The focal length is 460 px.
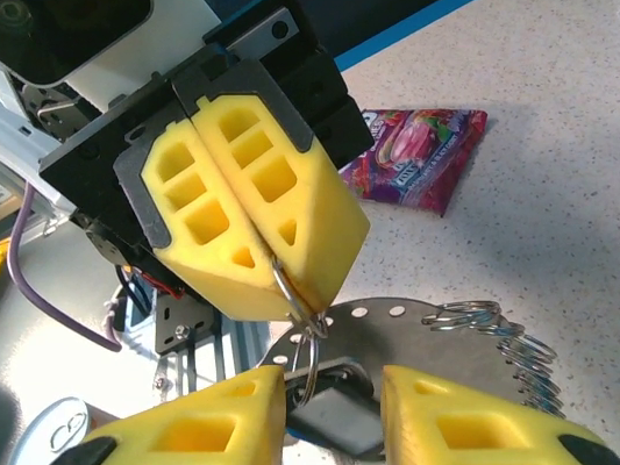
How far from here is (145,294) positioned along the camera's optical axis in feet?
1.72

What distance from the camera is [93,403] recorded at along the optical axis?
45.6cm

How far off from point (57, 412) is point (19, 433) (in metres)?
0.15

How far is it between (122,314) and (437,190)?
1.217 feet

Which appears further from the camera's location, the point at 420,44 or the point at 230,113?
the point at 420,44

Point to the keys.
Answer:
[327, 416]

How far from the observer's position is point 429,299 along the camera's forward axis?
1.192ft

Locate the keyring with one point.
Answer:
[494, 329]

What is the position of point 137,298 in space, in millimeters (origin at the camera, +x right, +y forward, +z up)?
(-187, 503, -71)

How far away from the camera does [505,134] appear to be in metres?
0.44

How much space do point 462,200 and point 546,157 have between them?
84 mm

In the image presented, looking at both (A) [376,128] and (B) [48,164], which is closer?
(B) [48,164]

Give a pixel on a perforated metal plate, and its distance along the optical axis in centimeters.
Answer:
(392, 324), 11.2 centimeters

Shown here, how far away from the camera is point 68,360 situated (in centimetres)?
51.6

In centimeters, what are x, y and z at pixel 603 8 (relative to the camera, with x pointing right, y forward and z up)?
(33.4, 49.5, 25.5)

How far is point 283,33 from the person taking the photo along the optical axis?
15.6cm

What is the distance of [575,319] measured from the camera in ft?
1.00

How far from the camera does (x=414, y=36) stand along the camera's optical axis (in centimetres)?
63.6

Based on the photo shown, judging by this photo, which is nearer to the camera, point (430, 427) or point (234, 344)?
point (430, 427)

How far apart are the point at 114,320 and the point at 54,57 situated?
44.8 centimetres
